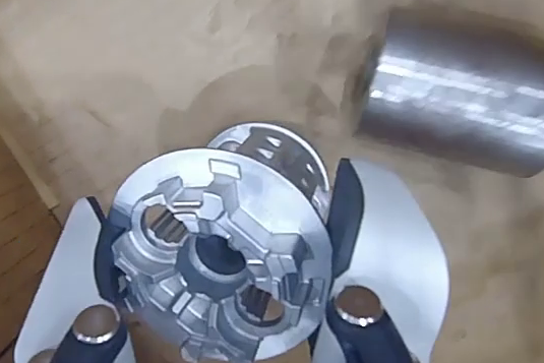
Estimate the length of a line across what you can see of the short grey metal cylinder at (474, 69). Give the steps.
Physical size ≈ 3.9 cm
Opposite edges: (452, 157), (488, 19)
Size in pixels = √((488 − 452)² + (157 − 19)²) = 143 px
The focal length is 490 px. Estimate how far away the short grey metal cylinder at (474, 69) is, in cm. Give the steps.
Depth = focal length × physical size / size in pixels = 490 × 3.9 / 143 = 13.4 cm
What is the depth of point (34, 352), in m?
0.09
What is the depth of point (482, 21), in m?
0.15
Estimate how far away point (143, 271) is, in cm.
11.6
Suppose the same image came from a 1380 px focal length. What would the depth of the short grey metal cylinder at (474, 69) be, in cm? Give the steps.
Depth = focal length × physical size / size in pixels = 1380 × 3.9 / 143 = 37.6 cm
